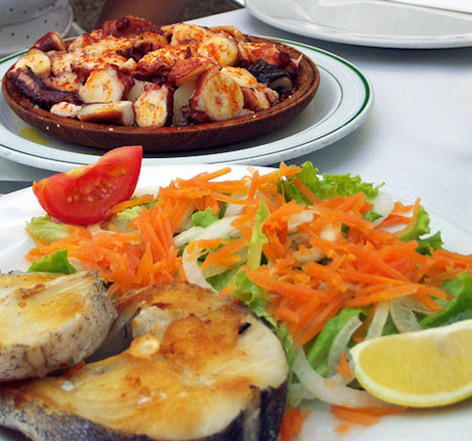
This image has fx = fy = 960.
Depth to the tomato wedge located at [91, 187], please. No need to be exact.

approximately 21 inches

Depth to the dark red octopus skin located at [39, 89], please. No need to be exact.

approximately 27 inches

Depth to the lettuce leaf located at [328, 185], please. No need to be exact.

approximately 21 inches

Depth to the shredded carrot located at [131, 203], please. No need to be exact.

approximately 21 inches

